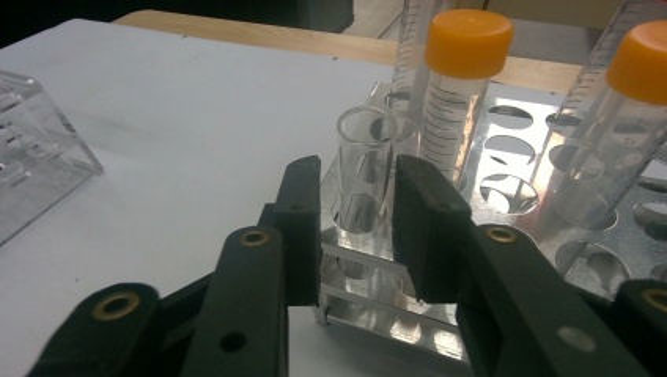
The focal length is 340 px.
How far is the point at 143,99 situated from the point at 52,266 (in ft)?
0.580

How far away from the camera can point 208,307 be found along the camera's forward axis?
0.057 metres

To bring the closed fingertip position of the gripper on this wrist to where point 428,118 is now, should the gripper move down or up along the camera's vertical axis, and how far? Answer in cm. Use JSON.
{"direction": "up", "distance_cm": 2.8}

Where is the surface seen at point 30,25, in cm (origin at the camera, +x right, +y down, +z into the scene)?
(-62.7, -33.7, 70.6)

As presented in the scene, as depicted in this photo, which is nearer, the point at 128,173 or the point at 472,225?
the point at 472,225

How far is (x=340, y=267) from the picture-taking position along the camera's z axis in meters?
0.131

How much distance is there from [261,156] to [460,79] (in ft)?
0.605

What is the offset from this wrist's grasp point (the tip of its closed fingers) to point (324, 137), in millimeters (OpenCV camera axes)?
(-15, -46, 151)

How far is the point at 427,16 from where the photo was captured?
0.404 ft

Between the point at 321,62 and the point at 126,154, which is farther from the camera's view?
the point at 321,62

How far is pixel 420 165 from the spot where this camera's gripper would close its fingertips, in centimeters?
2.6

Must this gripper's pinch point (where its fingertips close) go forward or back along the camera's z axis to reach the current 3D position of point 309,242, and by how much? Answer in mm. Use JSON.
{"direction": "back", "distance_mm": 33}

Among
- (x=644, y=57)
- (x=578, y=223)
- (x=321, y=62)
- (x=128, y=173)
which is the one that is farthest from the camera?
(x=321, y=62)

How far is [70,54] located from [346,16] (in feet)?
5.643

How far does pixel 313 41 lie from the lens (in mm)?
430

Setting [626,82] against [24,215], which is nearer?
[626,82]

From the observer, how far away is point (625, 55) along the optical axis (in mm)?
77

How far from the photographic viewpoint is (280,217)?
7.9 centimetres

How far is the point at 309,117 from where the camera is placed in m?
0.283

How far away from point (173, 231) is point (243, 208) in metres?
0.043

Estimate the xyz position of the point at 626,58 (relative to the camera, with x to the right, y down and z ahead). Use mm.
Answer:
(66, -29, 76)

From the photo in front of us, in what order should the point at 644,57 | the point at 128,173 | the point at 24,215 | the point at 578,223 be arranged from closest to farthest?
the point at 644,57
the point at 578,223
the point at 24,215
the point at 128,173

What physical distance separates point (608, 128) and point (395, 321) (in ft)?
0.356

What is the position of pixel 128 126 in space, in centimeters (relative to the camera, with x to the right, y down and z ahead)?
(-17.3, -5.2, 28.7)

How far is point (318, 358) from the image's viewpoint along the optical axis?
15.3cm

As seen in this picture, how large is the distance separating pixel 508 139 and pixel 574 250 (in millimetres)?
54

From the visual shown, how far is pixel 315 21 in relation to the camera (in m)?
1.559
